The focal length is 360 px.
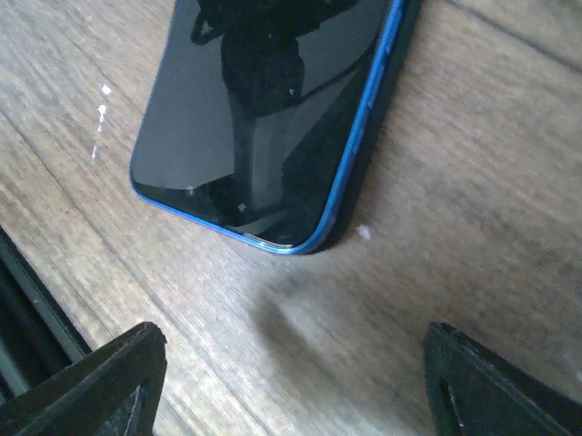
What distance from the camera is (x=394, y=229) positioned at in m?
0.102

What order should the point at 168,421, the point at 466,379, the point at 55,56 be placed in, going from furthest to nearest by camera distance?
1. the point at 55,56
2. the point at 168,421
3. the point at 466,379

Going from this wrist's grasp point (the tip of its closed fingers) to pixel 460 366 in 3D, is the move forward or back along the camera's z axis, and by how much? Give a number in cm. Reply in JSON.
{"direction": "back", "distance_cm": 2.0}

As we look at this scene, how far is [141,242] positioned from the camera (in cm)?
14.0

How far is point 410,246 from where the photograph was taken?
0.100 metres

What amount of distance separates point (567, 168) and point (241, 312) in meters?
0.102

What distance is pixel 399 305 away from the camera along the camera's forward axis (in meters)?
0.101

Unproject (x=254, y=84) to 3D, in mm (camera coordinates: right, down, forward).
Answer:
(-10, -38, 100)

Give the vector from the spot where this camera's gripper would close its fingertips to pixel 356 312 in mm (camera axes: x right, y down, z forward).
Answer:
(18, -6, 11)

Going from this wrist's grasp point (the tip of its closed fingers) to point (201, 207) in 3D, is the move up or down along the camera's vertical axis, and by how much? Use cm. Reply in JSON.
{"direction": "up", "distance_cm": 3.8}

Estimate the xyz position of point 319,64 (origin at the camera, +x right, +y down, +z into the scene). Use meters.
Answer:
(0.008, -0.040, 0.092)

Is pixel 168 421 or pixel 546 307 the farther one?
pixel 168 421

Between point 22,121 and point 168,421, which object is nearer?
point 168,421

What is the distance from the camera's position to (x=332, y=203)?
90mm

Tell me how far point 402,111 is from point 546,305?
0.206 feet

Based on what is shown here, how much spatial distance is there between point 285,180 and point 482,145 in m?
0.053

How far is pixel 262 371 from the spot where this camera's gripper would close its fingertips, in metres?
0.031

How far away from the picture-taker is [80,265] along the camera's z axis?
6.05 inches

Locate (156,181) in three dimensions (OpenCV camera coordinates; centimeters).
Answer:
(-4.2, -1.2, 11.3)

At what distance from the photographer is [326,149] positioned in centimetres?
9.0

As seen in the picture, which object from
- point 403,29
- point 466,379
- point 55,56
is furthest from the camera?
point 55,56

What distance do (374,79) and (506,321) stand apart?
0.231 feet

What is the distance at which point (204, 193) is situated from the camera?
0.343ft

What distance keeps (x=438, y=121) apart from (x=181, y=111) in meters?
0.076

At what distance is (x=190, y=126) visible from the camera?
0.108m

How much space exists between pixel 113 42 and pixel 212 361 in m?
0.135
